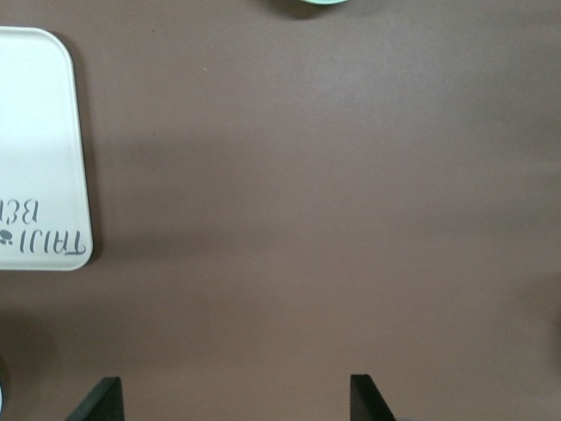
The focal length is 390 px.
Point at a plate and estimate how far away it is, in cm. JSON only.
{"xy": [15, 211], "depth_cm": 45.6}
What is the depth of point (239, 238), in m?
0.477
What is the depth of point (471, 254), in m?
0.493
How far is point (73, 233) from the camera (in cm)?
46.6
